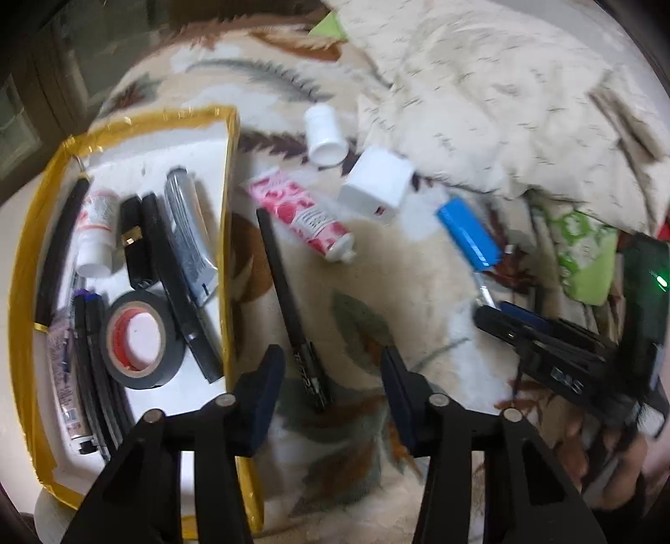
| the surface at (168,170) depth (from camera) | 17.0 centimeters |
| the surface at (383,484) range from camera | 13.4 centimeters |
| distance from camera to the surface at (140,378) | 11.2 centimeters |
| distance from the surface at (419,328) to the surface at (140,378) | 18.6 centimeters |
